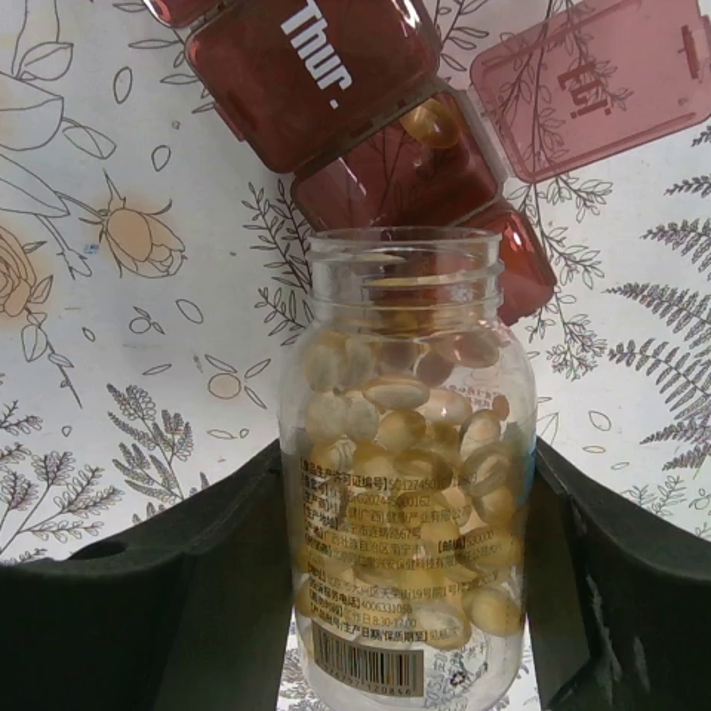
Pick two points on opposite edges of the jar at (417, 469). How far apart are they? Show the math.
Actual size ≈ 4.7 cm
Edge pixels: (285, 469), (532, 469)
Size in the image = 532 - 285 = 247 px
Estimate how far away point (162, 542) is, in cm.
7.5
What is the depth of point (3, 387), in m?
0.157
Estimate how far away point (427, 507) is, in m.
0.099
